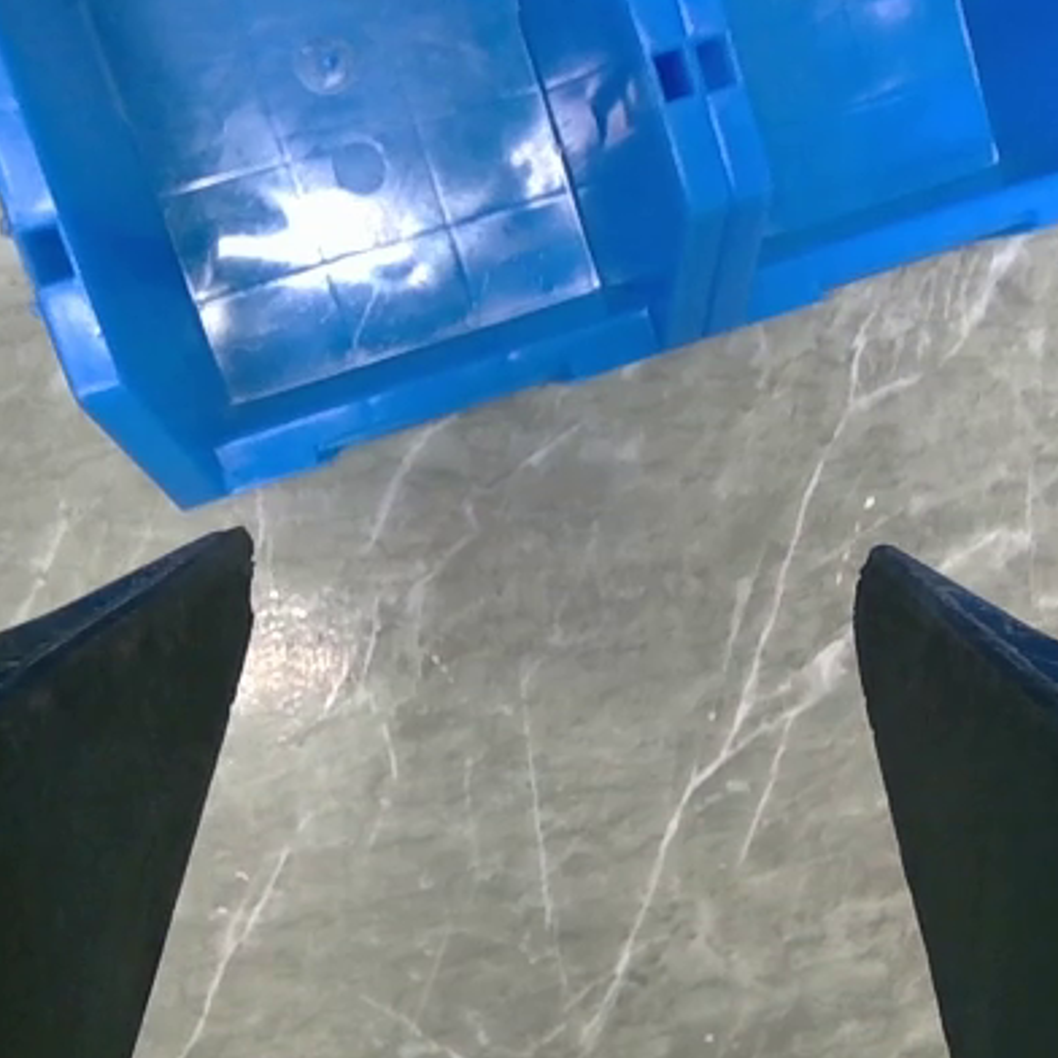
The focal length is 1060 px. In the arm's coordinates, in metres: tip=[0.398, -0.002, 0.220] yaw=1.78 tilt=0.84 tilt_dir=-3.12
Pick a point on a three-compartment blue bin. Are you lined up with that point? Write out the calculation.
Three-compartment blue bin: pixel (400, 101)
Spot straight below the gripper: (447, 445)
Offset right in the image ≈ -0.016 m
Offset up in the image ≈ 0.111 m
Image right, in the arm's axes = (cos(yaw), sin(yaw)) = (cos(1.78), sin(1.78)) = (-0.208, 0.978)
Image up, in the arm's axes = (-sin(yaw), cos(yaw)) = (-0.978, -0.208)
Move = offset right × image right + offset up × image up = -0.016 × (-0.208, 0.978) + 0.111 × (-0.978, -0.208) = (-0.105, -0.039) m
Target = tip + move = (0.398, -0.002) + (-0.105, -0.039) = (0.293, -0.041) m
Distance to move = √((-0.105)² + (-0.039)²) = 0.112 m
Lined up (within 0.02 m)? 0.112 ≥ 0.02, so no
